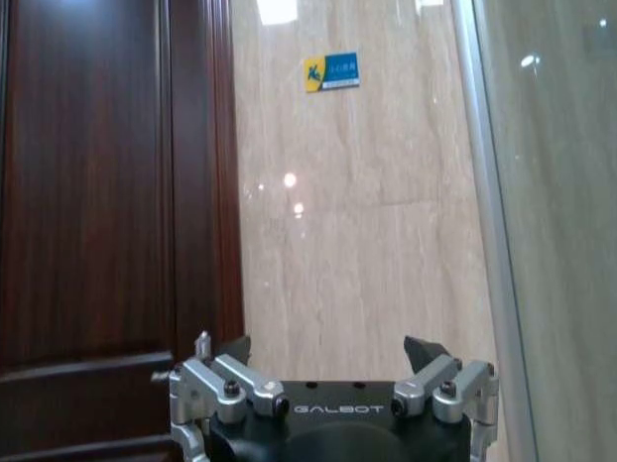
In this picture, how far from the camera is the spot at <273, 42> (mm)?
=> 738 mm
I want to know how far the spot at <459, 252> is from the camera. Report lengths in mm.
=> 660 mm
Now determine: the spot at <293, 310> or the spot at <147, 229>, which is farther from the camera?
=> the spot at <147, 229>
